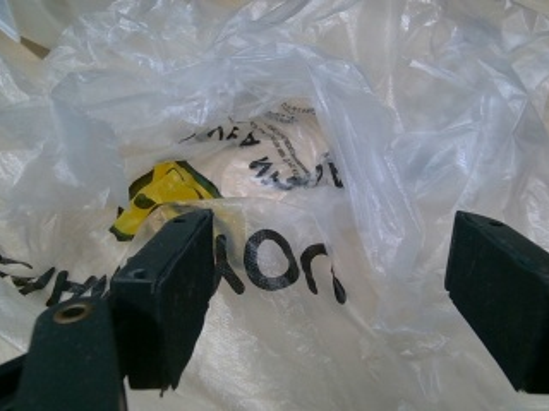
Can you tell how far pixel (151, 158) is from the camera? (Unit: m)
0.209 metres.
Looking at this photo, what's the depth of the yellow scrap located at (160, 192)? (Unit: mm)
Estimated at 188 millimetres.
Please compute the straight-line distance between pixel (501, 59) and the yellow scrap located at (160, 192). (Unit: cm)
18.5 centimetres or so.
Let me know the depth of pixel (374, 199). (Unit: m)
About 0.168 metres.
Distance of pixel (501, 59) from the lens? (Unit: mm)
I'd say 182 millimetres.
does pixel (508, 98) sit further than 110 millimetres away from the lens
Yes.
